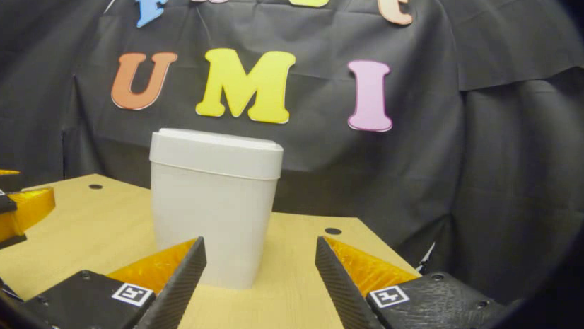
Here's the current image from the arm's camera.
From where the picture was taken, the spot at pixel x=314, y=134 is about 0.791 m away.
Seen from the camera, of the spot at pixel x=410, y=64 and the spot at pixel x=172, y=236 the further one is the spot at pixel x=410, y=64.
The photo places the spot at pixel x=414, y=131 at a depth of 0.774 m.
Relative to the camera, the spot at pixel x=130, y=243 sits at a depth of 0.394 m.
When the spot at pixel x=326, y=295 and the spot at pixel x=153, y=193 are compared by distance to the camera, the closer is the spot at pixel x=153, y=193.
